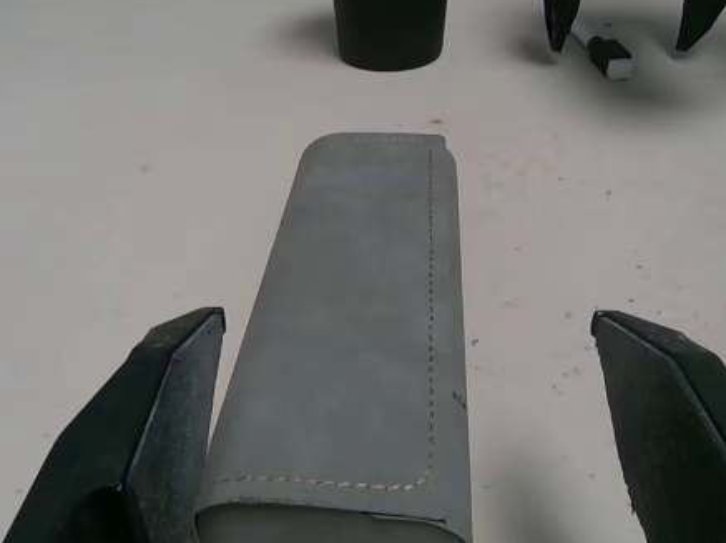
**Question:** Looking at this photo, what's the depth of pixel [19, 17] (centimeters)? A rough figure will do. Number only.
**Answer:** 46

**Question:** Looking at this photo, what's the depth of pixel [675, 62] (centimeters)? A rough figure will do. Number only.
**Answer:** 35

**Question:** Looking at this photo, what's the depth of pixel [588, 205] (centimeters)? A rough figure will do. Number only.
**Answer:** 25

**Question:** Looking at this photo, what's the depth of pixel [83, 176] (centimeters)? A rough figure will do. Number only.
**Answer:** 28

**Question:** Looking at this photo, what's the depth of pixel [246, 90] (centimeters)? A rough figure will do. Number only.
**Answer:** 34

**Question:** Looking at this photo, what's the depth of pixel [220, 123] (centimeters)? A rough figure will do. Number only.
**Answer:** 31

